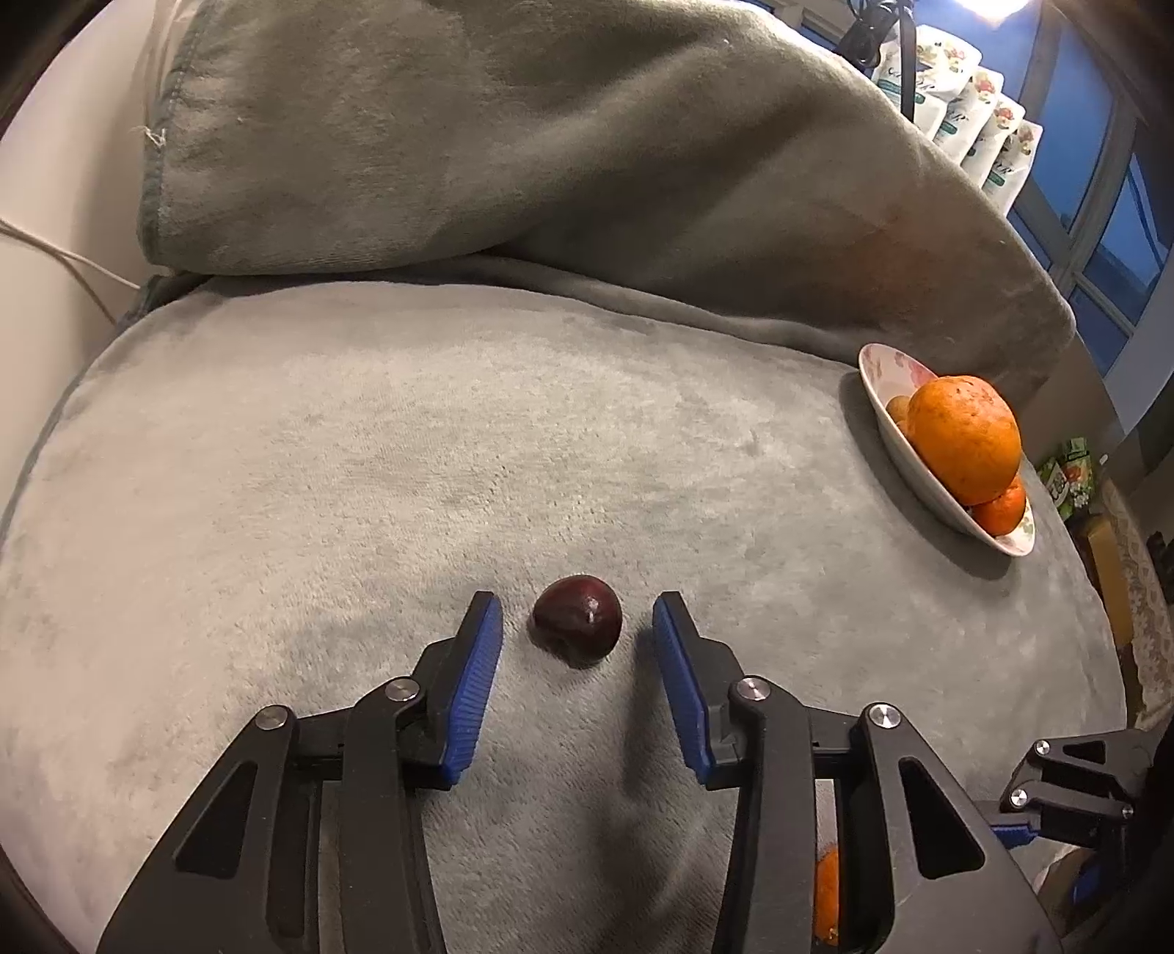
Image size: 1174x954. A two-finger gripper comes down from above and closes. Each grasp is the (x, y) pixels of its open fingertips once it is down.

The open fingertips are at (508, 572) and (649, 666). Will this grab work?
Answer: Yes

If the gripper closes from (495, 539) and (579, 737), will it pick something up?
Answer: No

